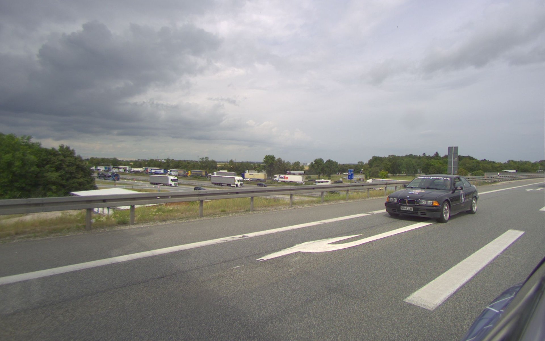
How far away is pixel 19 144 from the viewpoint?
2612 inches

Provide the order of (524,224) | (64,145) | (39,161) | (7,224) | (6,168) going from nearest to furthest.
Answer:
(524,224), (7,224), (6,168), (39,161), (64,145)

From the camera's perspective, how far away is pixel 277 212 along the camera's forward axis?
9.21 meters

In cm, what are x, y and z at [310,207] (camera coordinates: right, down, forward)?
(156, 145, 1054)

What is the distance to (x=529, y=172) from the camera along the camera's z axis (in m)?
56.3

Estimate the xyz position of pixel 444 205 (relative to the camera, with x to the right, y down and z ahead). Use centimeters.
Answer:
(495, 103, 792)

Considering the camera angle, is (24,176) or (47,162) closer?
(24,176)

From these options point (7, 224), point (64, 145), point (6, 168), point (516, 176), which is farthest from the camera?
point (64, 145)

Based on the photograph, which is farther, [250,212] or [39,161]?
[39,161]

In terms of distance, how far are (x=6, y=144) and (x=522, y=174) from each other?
103105mm

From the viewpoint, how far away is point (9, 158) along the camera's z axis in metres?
62.5

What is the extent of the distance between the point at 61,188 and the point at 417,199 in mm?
87083

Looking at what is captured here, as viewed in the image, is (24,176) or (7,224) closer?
(7,224)

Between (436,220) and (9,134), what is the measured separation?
88822mm

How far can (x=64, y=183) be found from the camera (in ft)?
241

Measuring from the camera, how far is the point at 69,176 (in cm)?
7540

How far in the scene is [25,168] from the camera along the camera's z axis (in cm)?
6532

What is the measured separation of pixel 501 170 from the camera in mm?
40676

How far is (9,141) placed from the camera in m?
64.6

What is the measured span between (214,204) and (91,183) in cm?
8226

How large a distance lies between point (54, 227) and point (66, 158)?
277 feet

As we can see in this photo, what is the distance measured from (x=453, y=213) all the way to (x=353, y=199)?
5.54m

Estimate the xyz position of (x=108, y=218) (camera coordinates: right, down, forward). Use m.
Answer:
(-5.38, 1.64, 9.45)
